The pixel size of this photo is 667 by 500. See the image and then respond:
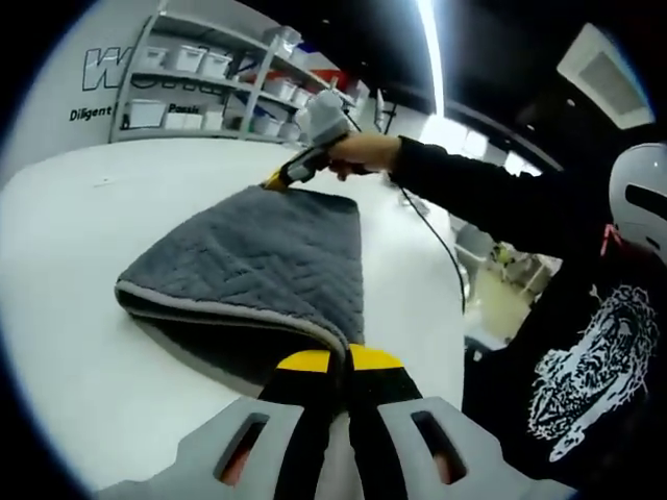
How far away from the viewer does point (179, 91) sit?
57.94 inches

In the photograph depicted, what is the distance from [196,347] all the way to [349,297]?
110 mm

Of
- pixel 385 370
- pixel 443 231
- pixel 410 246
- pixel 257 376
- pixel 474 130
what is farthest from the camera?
pixel 474 130

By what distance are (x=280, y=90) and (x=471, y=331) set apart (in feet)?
10.207

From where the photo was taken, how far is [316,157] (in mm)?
317

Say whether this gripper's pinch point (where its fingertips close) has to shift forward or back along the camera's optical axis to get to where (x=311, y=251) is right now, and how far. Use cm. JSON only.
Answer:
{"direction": "forward", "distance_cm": 5.4}

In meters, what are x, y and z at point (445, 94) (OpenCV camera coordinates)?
(2.284, -3.288, 3.408)

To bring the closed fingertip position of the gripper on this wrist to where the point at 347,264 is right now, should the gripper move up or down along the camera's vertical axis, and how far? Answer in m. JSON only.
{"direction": "up", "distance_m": 0.038}

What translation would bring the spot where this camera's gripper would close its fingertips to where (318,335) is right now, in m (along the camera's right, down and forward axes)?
(-0.006, -0.011, -0.029)

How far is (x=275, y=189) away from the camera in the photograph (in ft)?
1.118

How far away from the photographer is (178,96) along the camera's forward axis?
1.506m

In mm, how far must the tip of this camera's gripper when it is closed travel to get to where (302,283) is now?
39

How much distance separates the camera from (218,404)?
0.083 meters

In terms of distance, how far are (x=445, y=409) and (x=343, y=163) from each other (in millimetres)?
362

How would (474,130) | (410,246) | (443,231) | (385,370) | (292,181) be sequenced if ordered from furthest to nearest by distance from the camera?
(474,130) > (443,231) > (410,246) > (292,181) > (385,370)

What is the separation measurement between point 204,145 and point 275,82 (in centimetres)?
238.9

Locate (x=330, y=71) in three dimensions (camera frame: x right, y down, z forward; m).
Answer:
(-0.131, -3.473, 3.279)

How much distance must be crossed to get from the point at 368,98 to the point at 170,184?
19.221ft

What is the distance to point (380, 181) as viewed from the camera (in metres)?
1.196

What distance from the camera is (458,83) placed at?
2.747 meters

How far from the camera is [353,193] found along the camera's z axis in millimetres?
661

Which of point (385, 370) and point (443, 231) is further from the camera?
point (443, 231)

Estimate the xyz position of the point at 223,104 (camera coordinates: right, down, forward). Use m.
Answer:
(-1.447, -1.839, 2.085)

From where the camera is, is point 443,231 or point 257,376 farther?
point 443,231

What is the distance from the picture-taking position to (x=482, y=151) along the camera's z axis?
4.229 meters

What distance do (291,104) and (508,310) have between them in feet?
13.813

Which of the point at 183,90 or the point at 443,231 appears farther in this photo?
the point at 183,90
